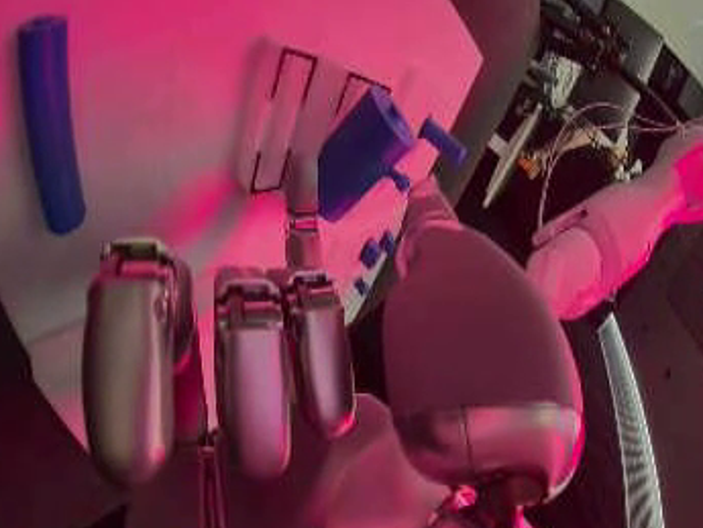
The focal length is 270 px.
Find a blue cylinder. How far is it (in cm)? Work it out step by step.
Pixel: (371, 137)
Endpoints: (332, 135), (380, 176)
Apparent span = √((380 - 332)² + (176 - 135)²) = 63 px
True span ≈ 2.9 cm
Depth = focal length × true span / apparent span = 270 × 2.9 / 63 = 12.4 cm
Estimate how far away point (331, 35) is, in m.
0.117
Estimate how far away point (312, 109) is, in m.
0.124
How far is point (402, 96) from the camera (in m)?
0.193
